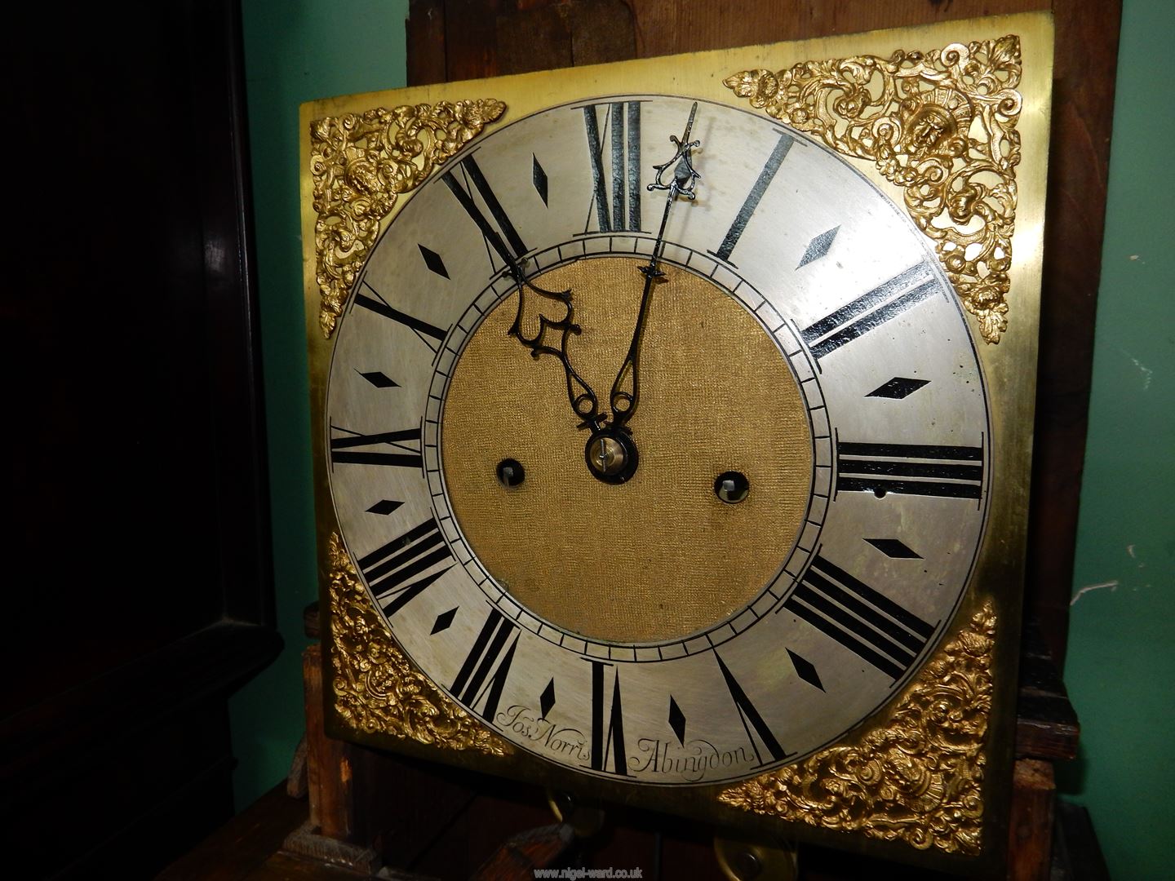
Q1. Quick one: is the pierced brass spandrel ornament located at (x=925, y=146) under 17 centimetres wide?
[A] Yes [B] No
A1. [A] Yes

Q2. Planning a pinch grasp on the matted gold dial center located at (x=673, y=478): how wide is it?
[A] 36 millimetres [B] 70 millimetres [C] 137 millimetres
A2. [C] 137 millimetres

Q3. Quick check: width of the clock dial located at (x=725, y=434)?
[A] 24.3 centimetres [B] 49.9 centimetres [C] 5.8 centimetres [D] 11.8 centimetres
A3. [A] 24.3 centimetres

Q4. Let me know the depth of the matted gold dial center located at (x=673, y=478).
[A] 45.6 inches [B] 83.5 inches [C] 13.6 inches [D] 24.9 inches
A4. [C] 13.6 inches

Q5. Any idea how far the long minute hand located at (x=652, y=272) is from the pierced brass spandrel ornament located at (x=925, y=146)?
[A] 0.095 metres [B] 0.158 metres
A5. [A] 0.095 metres

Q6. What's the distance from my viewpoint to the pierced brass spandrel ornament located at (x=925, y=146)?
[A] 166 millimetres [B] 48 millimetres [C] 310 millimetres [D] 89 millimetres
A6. [C] 310 millimetres

